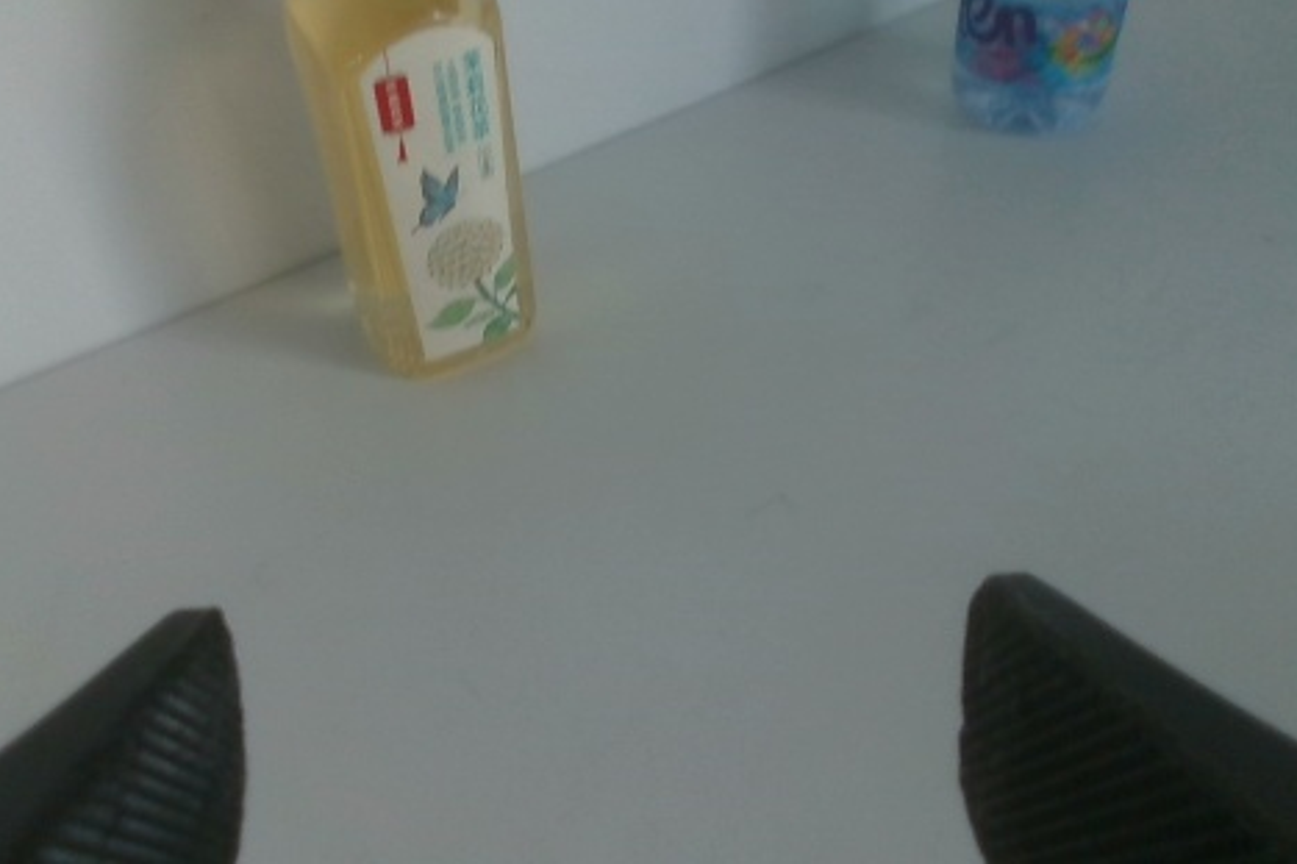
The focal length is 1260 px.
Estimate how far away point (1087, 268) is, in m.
0.48
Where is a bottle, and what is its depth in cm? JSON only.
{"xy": [390, 6], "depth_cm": 37.4}
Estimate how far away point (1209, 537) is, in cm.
37.7
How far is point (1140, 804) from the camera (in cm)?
8.7
